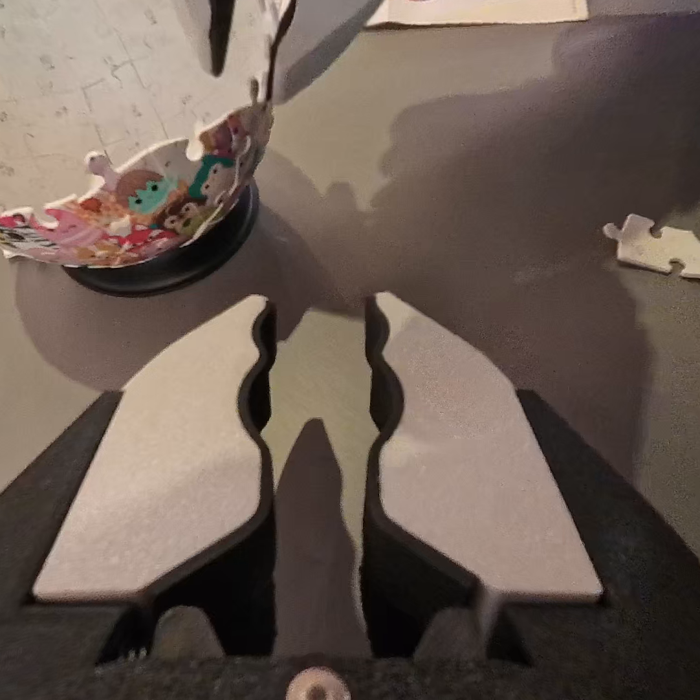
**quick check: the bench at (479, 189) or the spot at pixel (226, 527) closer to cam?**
The spot at pixel (226, 527).

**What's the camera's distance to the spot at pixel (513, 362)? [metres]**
About 0.186 m.

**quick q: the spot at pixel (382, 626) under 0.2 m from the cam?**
Yes.

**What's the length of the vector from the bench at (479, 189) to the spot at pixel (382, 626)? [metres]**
About 0.171 m.

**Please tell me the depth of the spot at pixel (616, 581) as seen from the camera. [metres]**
About 0.066 m.

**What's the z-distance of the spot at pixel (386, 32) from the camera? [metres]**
About 0.282 m.

